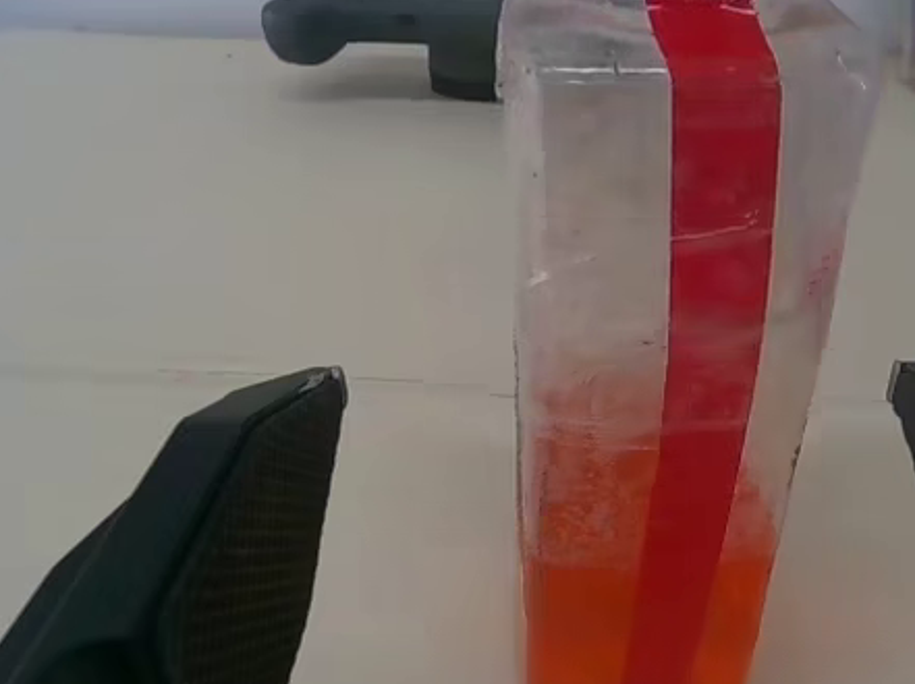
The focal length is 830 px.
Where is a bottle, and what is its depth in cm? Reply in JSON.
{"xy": [691, 94], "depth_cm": 8.9}
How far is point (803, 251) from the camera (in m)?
0.101
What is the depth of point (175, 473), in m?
0.069
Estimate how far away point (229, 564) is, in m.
0.067
